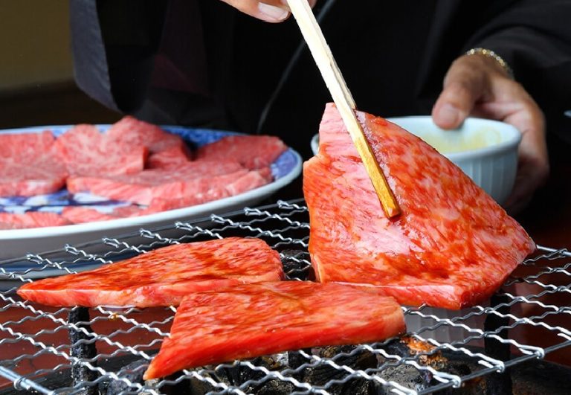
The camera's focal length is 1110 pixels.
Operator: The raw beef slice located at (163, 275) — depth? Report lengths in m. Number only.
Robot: 0.495
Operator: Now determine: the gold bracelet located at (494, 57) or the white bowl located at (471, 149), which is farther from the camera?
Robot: gold bracelet
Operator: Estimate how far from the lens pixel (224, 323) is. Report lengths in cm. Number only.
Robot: 45.2
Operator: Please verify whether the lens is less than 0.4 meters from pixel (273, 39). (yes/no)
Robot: No
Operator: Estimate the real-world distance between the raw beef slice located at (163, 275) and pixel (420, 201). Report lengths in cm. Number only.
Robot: 11.9
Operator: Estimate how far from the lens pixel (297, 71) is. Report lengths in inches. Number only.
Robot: 35.6
